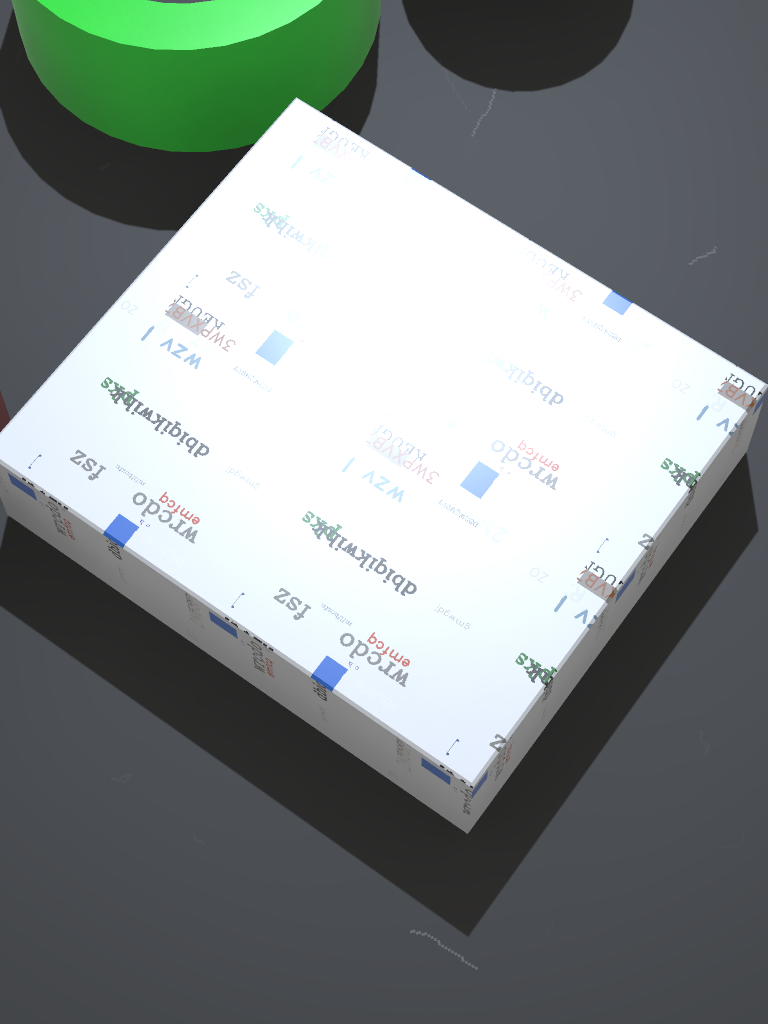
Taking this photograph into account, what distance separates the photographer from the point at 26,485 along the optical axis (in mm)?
547

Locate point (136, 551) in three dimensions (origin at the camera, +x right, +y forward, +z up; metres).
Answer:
(-0.059, 0.536, -0.009)

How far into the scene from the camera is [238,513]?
540 mm

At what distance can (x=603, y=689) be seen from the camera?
1.846ft

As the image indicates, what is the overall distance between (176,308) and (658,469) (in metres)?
0.127

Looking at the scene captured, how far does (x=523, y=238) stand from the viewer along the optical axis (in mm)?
572

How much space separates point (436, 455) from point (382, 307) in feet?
0.143

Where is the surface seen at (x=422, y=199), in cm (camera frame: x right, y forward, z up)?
(1.0, 57.6, 8.1)

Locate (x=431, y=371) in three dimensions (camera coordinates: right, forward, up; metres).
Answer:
(0.012, 0.556, 0.035)

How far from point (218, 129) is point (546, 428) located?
5.52 inches

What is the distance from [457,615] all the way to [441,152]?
16.0cm

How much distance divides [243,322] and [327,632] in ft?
0.283

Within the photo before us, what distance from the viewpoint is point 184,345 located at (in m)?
0.559

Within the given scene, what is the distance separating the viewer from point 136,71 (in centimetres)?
59.6

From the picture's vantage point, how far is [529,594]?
53.1 centimetres

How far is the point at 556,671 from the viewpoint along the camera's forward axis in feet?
1.719

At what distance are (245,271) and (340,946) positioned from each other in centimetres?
17.0

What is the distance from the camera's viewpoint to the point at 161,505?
0.541m
